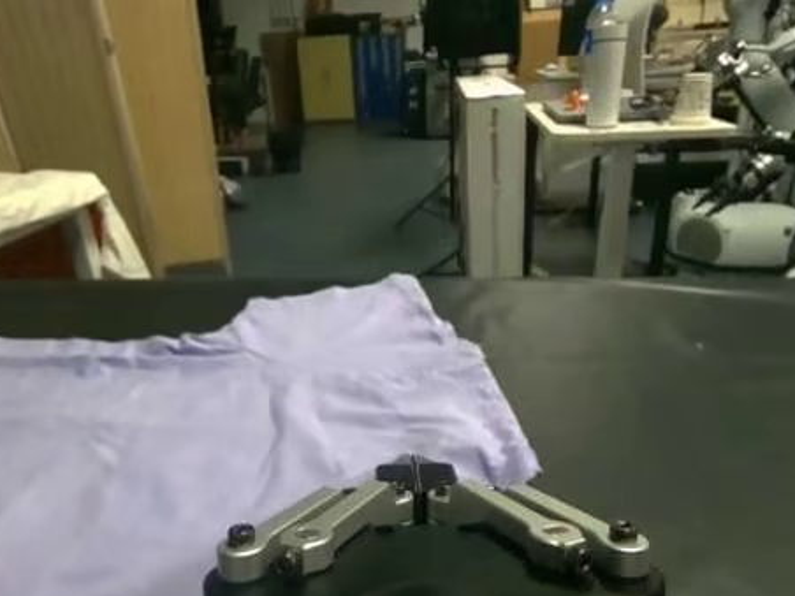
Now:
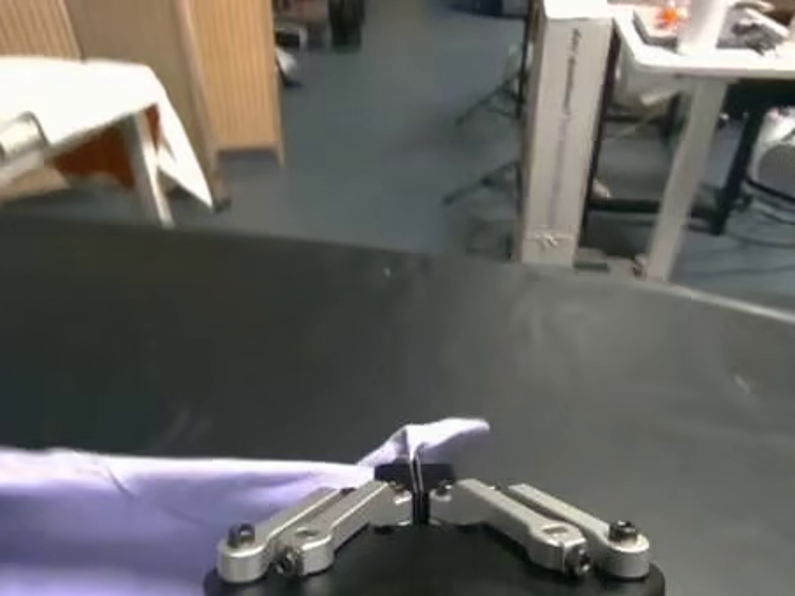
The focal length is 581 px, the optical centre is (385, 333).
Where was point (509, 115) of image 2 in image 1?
[444, 217]
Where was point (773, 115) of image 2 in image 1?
[680, 195]
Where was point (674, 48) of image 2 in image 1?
[583, 123]
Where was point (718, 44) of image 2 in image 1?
[620, 118]
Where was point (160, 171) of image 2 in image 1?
[105, 271]
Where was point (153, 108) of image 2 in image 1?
[97, 205]
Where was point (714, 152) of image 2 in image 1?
[634, 231]
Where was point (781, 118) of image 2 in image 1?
[688, 196]
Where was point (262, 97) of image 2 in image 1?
[209, 218]
